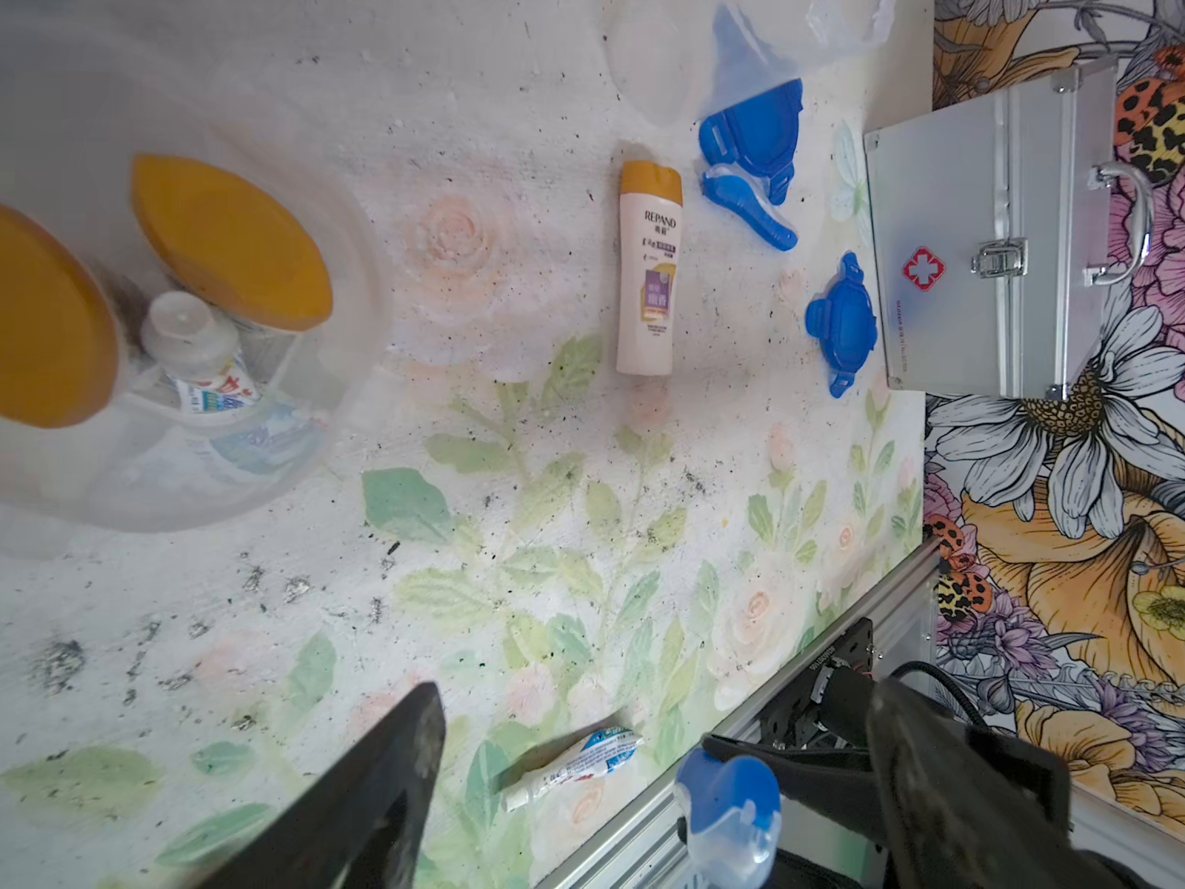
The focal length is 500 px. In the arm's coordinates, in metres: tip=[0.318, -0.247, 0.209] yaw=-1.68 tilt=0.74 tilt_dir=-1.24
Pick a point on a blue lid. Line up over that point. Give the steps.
Blue lid: at (749, 134)
Spot straight below the gripper: (403, 482)
Offset right in the image ≈ 0.251 m
Offset up in the image ≈ 0.205 m
Image right, in the arm's axes = (cos(yaw), sin(yaw)) = (cos(-1.68), sin(-1.68)) = (-0.109, -0.994)
Image up, in the arm's axes = (-sin(yaw), cos(yaw)) = (0.994, -0.109)
Move = offset right · image right + offset up · image up = 0.251 · (-0.109, -0.994) + 0.205 · (0.994, -0.109) = (0.176, -0.272) m
Target = tip + move = (0.318, -0.247) + (0.176, -0.272) = (0.494, -0.519) m
Distance to move = √(0.176² + (-0.272)²) = 0.324 m
Already lined up (within 0.02 m)? 0.324 ≥ 0.02, so no
